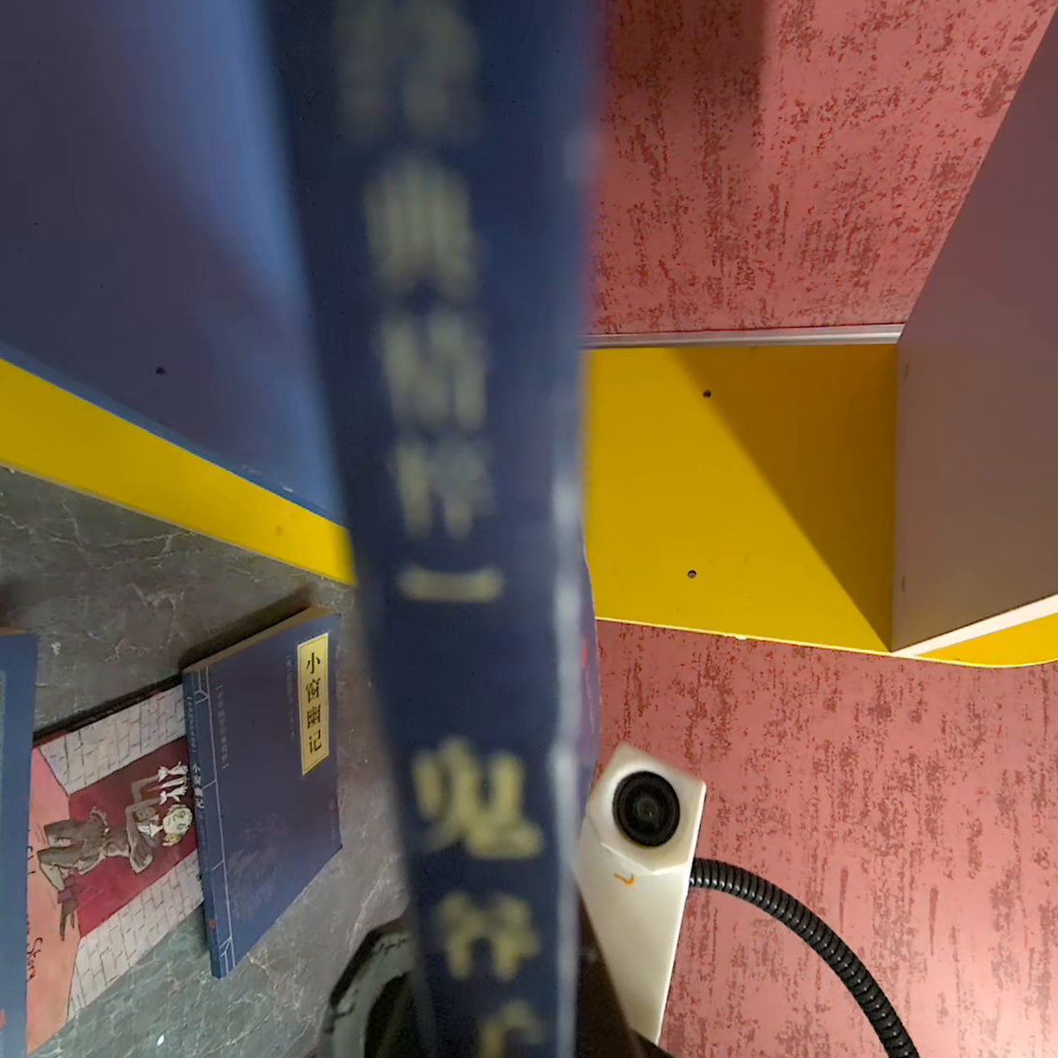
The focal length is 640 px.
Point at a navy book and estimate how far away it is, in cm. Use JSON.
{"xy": [262, 690], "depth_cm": 41.7}
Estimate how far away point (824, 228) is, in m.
0.634
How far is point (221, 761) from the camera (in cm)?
38.7
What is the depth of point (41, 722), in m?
0.299
